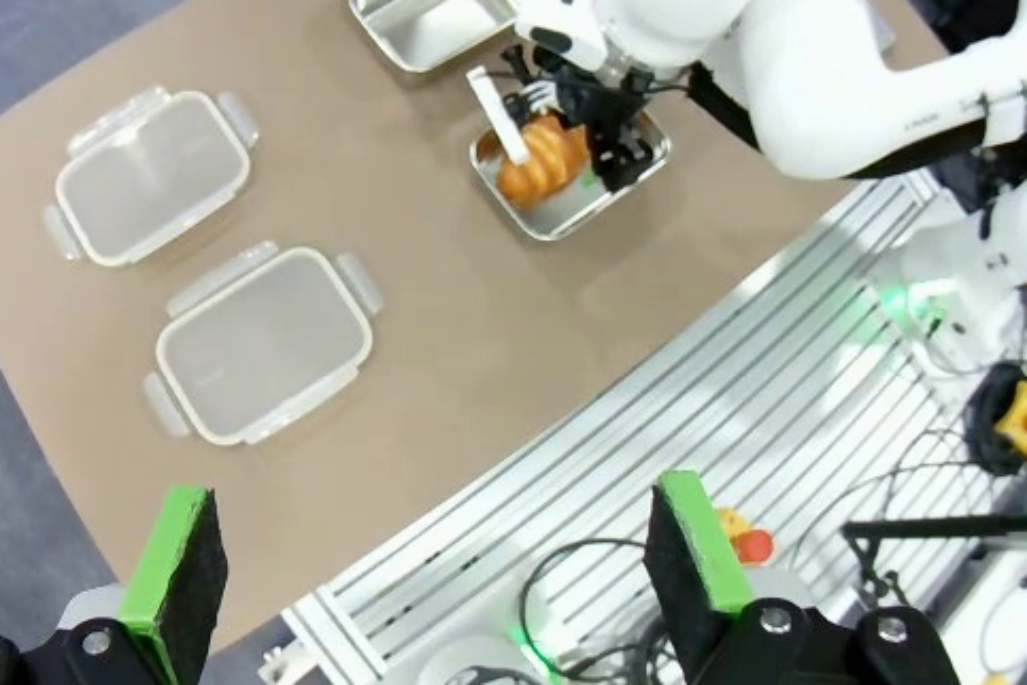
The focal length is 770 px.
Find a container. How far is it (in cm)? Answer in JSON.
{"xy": [268, 337], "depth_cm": 71.3}
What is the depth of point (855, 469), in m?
0.865
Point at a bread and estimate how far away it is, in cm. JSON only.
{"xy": [560, 156], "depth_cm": 66.1}
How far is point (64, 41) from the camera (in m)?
1.719
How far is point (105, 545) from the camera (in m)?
0.653
